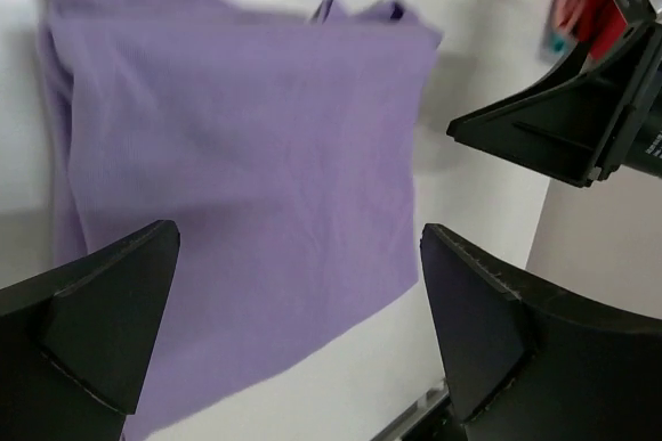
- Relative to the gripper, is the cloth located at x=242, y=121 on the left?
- yes
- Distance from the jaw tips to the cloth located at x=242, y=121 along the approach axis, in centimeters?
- Something like 7.6 centimetres.
